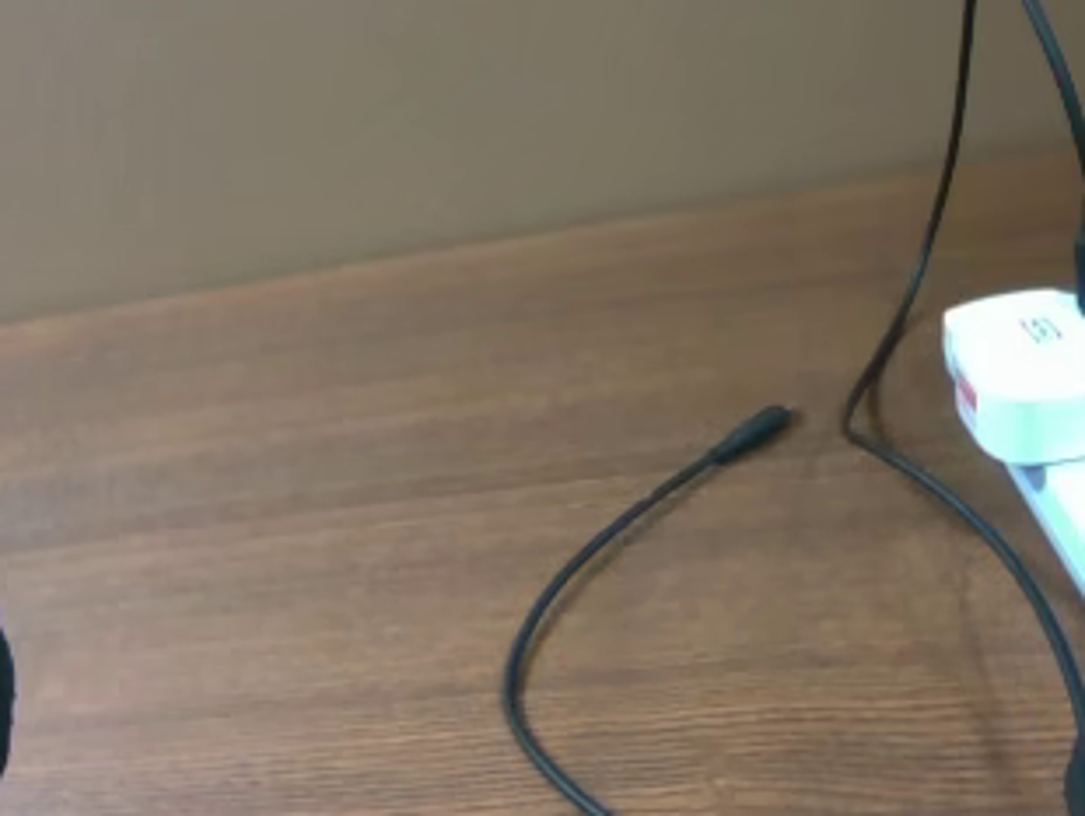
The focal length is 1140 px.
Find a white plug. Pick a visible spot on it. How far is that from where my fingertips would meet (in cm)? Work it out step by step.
Where the fingertips would meet: at (553, 677), depth ≈ 9.5 cm
White plug: at (1076, 383), depth ≈ 32.9 cm
Ahead = object depth - fingertip depth = 32.9 - 9.5 = 23.4 cm
Right of the fingertips ≈ 15.2 cm
Down from the fingertips ≈ 0.1 cm
Distance = sqrt(ahead^2 + right^2 + down^2) = sqrt(23.4^2 + 15.2^2 + 0.1^2) = 27.9 cm
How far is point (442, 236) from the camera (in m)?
0.65
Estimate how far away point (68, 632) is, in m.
0.41
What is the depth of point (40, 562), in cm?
45.5
